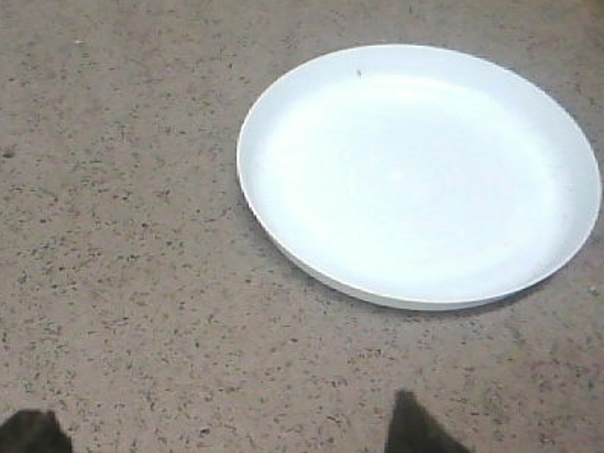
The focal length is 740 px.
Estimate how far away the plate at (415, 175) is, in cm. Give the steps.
Actual size ≈ 18.1 cm
Opposite edges: (239, 177), (598, 177)
Size in pixels = 598 − 239 = 359 px
Depth = focal length × actual size / size in pixels = 740 × 18.1 / 359 = 37.3 cm
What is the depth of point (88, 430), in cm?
31.8
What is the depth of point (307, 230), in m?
0.376
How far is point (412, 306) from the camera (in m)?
0.341
